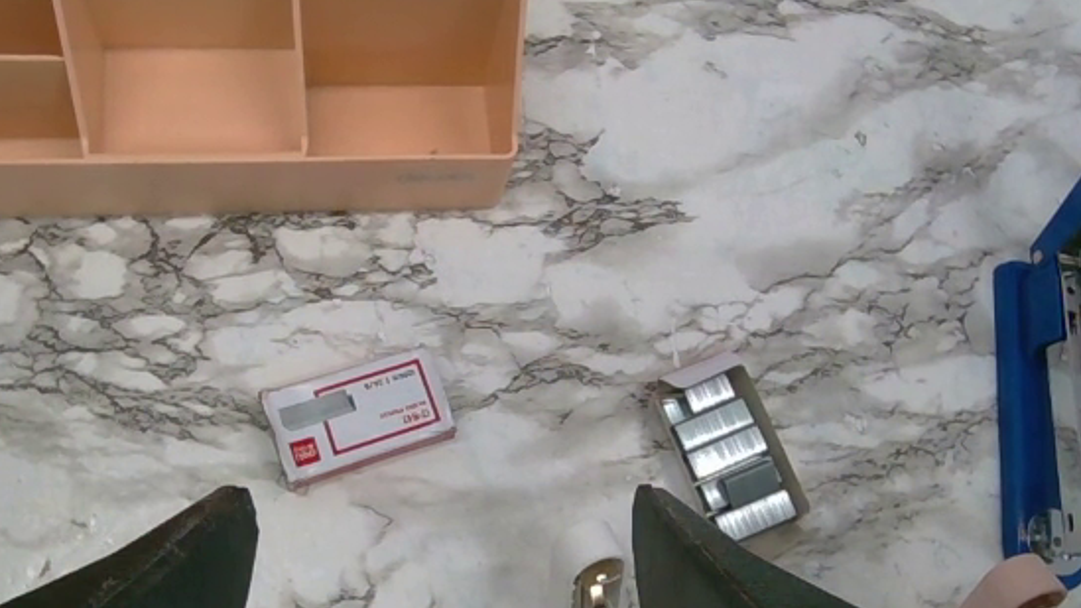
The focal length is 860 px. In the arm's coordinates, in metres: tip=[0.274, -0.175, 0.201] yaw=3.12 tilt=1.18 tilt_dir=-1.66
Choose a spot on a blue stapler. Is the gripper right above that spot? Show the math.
Blue stapler: at (1062, 500)
Spot straight below the gripper: (385, 593)
Offset right in the image ≈ 0.281 m
Offset up in the image ≈ 0.036 m
Image right, in the arm's axes = (cos(yaw), sin(yaw)) = (cos(3.12), sin(3.12)) = (-1.000, 0.022)
Image up, in the arm's axes = (-sin(yaw), cos(yaw)) = (-0.022, -1.000)
Move = offset right × image right + offset up × image up = 0.281 × (-1.000, 0.022) + 0.036 × (-0.022, -1.000) = (-0.282, -0.030) m
Target = tip + move = (0.274, -0.175) + (-0.282, -0.030) = (-0.008, -0.205) m
Distance to move = √((-0.282)² + (-0.030)²) = 0.284 m
Lined up (within 0.02 m)? 0.284 ≥ 0.02, so no
